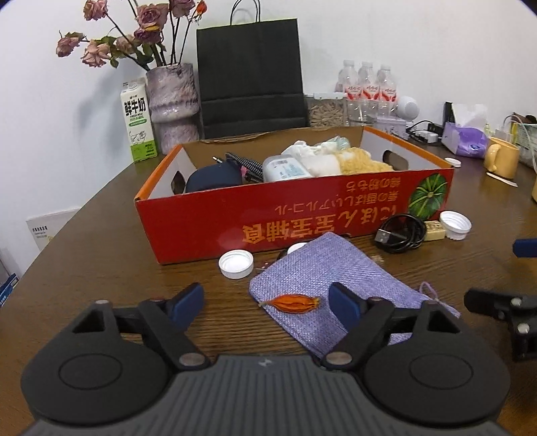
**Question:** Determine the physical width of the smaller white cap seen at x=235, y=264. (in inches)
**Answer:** approx. 1.2 inches

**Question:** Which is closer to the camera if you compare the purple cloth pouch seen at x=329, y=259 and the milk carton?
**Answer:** the purple cloth pouch

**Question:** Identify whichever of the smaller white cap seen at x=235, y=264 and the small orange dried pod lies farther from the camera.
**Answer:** the smaller white cap

